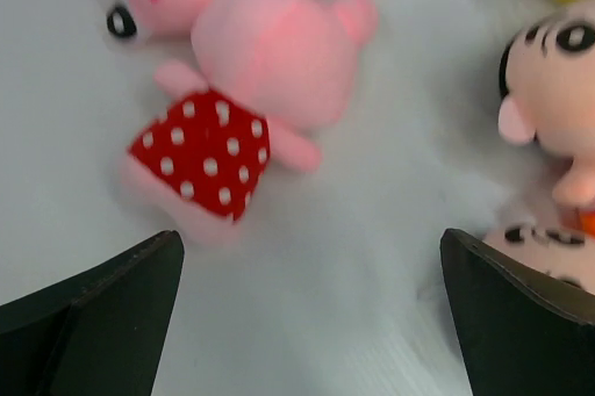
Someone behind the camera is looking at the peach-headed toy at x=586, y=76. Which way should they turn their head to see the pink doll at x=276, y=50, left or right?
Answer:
Left
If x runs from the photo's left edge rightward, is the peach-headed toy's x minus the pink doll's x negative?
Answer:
No
